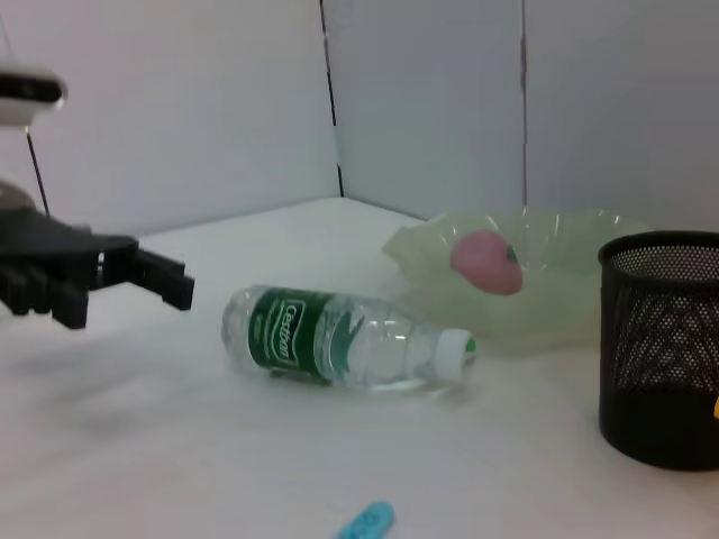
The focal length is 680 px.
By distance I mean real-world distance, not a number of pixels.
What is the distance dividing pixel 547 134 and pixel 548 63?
0.064m

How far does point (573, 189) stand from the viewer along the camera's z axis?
2.076 feet

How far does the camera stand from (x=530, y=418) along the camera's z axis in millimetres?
410

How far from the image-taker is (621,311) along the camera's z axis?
0.347 m

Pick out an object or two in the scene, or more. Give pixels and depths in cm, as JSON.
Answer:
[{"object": "bottle", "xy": [338, 338], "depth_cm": 43.6}]

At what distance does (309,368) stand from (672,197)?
1.055 feet

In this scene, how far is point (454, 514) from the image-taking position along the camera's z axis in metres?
0.333

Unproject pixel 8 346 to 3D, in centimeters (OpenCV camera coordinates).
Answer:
(-30.3, 6.4, 58.1)

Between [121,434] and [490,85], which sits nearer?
[121,434]

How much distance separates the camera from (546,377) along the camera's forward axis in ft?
1.493

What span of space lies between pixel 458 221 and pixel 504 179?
101 millimetres

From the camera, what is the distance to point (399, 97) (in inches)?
32.94

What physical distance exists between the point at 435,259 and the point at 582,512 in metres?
0.311

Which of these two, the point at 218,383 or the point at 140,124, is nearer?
the point at 218,383

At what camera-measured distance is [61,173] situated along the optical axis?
84.0 cm

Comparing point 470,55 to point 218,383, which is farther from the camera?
point 470,55

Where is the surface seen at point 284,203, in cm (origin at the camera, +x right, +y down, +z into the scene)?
(-12.0, -9.9, 99.4)

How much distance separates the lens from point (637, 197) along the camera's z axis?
57.4cm
